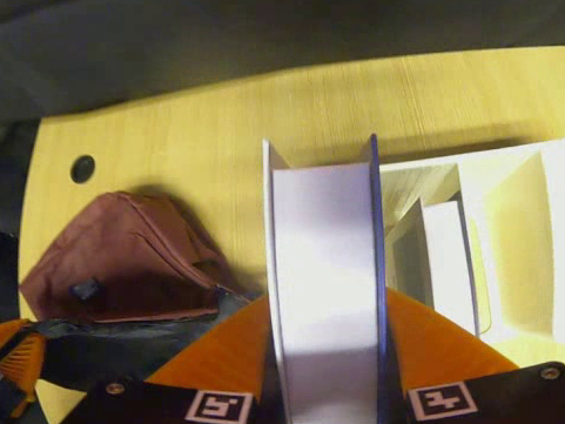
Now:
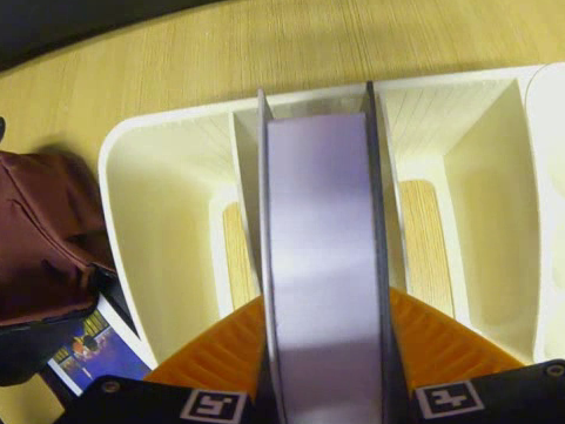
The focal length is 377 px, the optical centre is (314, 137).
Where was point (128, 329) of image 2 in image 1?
hidden
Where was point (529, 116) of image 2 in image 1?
[544, 164]
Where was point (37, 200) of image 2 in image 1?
[164, 233]
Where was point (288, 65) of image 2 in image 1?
[359, 124]
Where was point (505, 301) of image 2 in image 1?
[528, 306]
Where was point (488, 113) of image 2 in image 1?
[514, 163]
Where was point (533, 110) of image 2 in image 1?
[547, 159]
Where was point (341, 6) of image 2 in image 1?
[398, 75]
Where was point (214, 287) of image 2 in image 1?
hidden
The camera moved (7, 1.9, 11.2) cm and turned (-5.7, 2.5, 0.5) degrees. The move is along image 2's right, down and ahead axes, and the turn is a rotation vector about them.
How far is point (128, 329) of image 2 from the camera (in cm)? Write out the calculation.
Same point in image 1: hidden, so can't triangulate
Estimated depth ≈ 27.6 cm
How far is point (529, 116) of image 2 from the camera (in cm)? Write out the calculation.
Same point in image 1: (544, 164)
Lens distortion: too large to triangulate
Estimated depth ≈ 19.5 cm
